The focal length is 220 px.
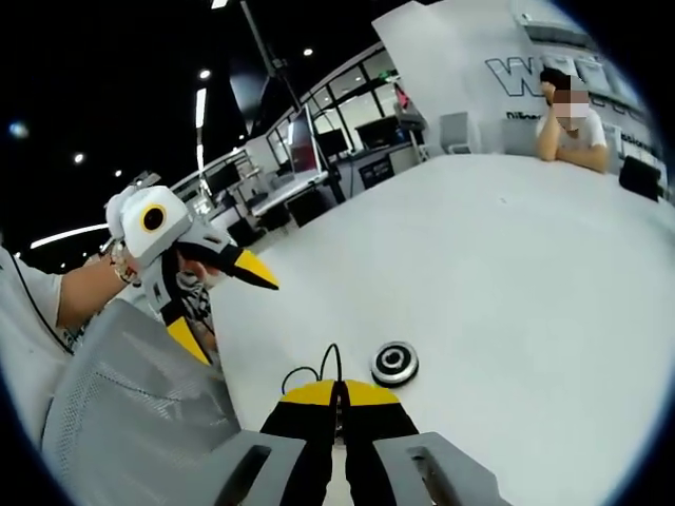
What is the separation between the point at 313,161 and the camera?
66.6 cm

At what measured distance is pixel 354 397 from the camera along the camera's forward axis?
0.274 feet

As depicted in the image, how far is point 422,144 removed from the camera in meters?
2.065

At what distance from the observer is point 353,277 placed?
0.335 metres

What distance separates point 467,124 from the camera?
149.8 cm

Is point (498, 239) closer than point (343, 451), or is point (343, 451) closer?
point (343, 451)

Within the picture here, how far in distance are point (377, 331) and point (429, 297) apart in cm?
7.4

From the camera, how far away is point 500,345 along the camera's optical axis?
159 millimetres

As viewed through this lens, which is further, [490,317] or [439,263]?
[439,263]

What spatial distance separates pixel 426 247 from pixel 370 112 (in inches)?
144.51

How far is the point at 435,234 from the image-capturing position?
350 mm

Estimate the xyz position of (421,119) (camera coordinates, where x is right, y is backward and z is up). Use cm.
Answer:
(86.3, -187.7, 157.6)

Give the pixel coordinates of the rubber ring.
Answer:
(333, 359)

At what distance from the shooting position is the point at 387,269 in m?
0.321

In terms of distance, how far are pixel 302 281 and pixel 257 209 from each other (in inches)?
16.84

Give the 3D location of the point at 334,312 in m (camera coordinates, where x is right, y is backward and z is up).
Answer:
(-0.007, -0.286, -0.058)

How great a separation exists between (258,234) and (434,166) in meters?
3.372

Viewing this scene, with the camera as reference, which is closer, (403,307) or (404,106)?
(403,307)
